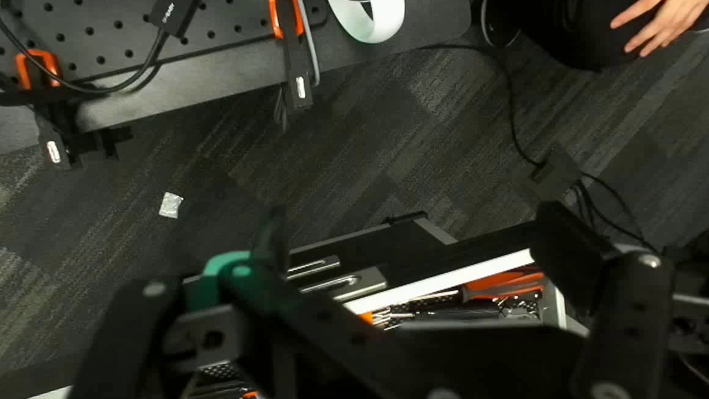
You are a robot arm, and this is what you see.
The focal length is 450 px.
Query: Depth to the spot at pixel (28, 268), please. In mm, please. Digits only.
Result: 1256
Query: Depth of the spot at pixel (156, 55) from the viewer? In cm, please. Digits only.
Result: 46.1
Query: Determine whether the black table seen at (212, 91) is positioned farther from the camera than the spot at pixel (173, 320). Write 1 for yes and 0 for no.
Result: 1
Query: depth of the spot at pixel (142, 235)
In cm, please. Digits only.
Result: 129.3
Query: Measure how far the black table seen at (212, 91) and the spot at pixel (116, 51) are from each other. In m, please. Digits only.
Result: 0.099
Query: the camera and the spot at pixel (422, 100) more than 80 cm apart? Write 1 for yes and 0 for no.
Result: 1
